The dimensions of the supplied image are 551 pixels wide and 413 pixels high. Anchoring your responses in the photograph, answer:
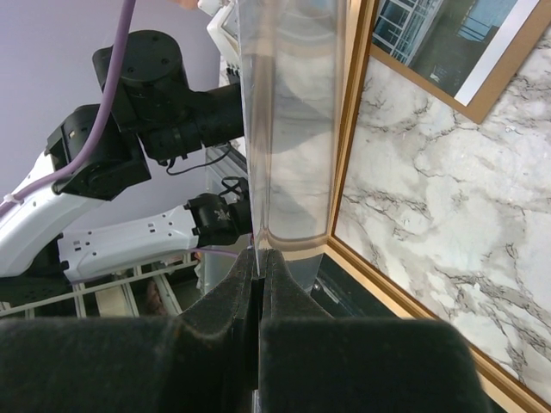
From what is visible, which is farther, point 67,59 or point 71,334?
point 67,59

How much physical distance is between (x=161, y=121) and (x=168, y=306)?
8.784 feet

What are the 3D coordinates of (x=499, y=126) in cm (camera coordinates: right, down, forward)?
(18.3, -6.7, 27.6)

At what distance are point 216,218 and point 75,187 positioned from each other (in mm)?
267

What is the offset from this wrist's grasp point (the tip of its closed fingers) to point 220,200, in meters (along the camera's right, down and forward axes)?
(-0.094, -0.034, 0.445)

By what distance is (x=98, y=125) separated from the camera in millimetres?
279

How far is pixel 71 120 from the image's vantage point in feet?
1.056

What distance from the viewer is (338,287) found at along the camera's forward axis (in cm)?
50.3

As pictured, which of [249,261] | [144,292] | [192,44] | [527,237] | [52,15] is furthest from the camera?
[144,292]

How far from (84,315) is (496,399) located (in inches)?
108.94

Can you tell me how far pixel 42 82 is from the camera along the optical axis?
61.1 centimetres

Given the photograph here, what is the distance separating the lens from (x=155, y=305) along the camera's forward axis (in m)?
2.855

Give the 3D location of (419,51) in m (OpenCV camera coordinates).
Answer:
(0.135, -0.150, 0.319)

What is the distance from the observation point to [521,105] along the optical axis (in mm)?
260

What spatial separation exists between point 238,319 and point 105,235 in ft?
1.625

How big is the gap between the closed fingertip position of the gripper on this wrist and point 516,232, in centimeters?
24.5

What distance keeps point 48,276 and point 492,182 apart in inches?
20.90

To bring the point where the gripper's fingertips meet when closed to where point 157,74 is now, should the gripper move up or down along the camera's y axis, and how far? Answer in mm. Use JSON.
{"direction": "up", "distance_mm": 125}

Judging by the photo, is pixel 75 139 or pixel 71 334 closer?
pixel 71 334

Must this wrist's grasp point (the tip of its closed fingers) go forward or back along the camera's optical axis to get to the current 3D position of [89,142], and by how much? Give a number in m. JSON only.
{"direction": "forward", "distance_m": 0.142}

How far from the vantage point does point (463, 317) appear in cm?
33.7

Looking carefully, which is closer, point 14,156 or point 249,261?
point 249,261

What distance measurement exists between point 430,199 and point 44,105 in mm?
686

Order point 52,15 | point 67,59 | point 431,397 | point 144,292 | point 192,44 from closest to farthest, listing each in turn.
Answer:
1. point 431,397
2. point 52,15
3. point 67,59
4. point 192,44
5. point 144,292

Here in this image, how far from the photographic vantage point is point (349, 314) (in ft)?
1.606

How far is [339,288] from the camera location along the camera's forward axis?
501mm

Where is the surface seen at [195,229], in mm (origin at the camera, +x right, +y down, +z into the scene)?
(-133, 34, 549)
